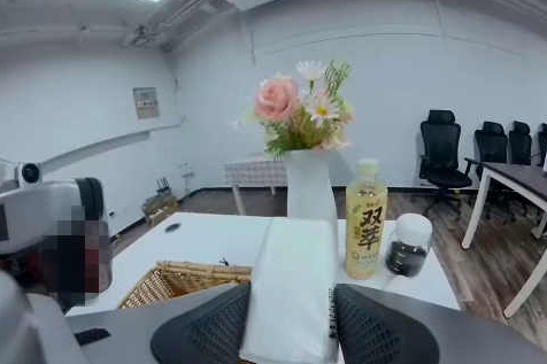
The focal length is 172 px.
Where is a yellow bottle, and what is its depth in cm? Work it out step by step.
Pixel: (363, 220)
Edges: (346, 218), (385, 219)
Size in the image = √((385 − 346)² + (219 − 218)²) = 39 px
Real size ≈ 5.5 cm
Depth = focal length × real size ÷ size in the image = 172 × 5.5 ÷ 39 = 24.3 cm
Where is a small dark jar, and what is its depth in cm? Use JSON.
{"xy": [408, 245], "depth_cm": 24.6}
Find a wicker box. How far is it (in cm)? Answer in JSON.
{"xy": [172, 281], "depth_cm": 24.8}
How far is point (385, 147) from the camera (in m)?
2.054
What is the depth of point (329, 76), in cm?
13.0
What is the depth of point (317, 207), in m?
0.243
